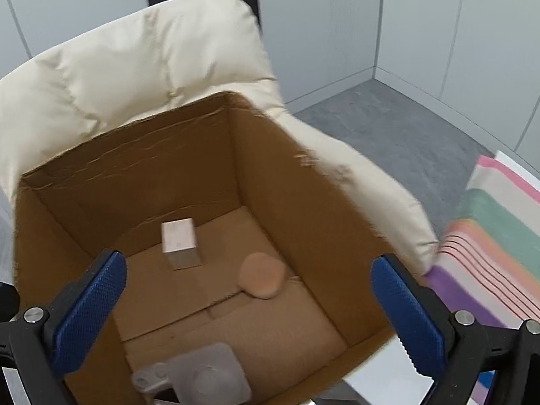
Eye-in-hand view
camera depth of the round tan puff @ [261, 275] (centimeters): 37.2
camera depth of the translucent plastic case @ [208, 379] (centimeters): 27.9
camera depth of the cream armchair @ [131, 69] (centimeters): 43.0
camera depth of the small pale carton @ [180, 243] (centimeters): 37.9
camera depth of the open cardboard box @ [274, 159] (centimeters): 30.0
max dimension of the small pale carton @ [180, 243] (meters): 0.072
